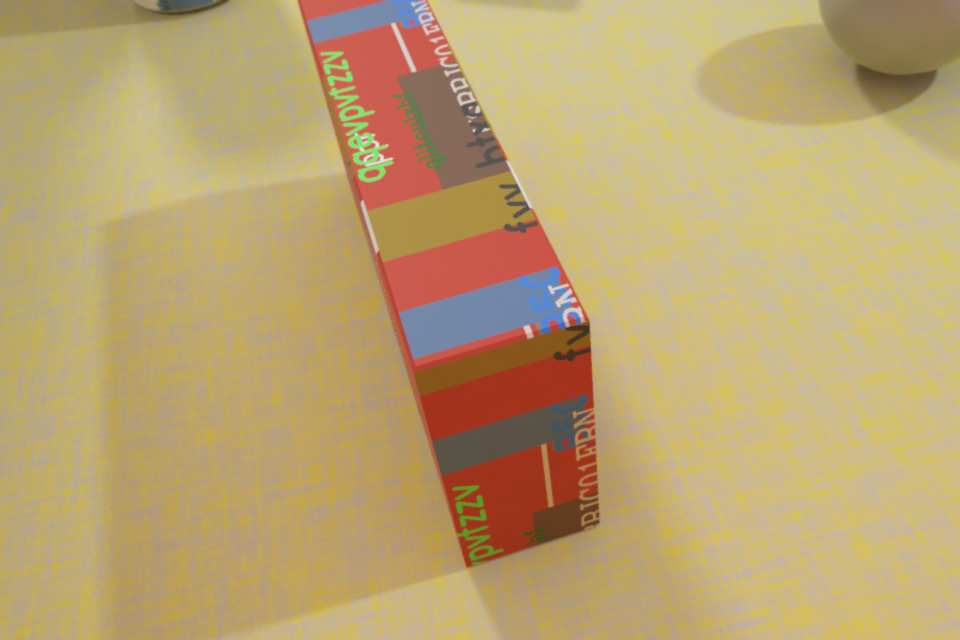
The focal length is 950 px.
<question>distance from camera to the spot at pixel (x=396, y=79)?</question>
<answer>About 25.9 centimeters.</answer>
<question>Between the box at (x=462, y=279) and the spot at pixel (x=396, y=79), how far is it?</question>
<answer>About 8.1 centimeters.</answer>
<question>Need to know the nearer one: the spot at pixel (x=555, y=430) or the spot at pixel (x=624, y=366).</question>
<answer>The spot at pixel (x=555, y=430).</answer>
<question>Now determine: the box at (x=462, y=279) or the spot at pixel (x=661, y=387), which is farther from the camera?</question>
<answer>The spot at pixel (x=661, y=387).</answer>
